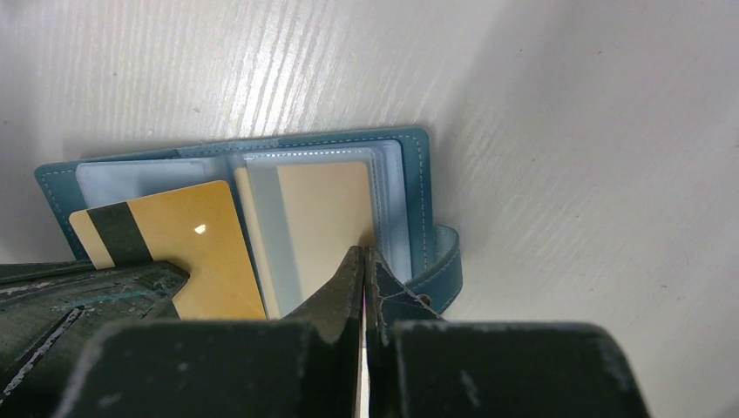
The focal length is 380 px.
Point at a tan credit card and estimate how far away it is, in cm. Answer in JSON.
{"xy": [306, 200], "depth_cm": 15.0}
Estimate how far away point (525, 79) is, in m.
0.134
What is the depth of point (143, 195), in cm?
15.5
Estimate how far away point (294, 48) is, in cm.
13.8
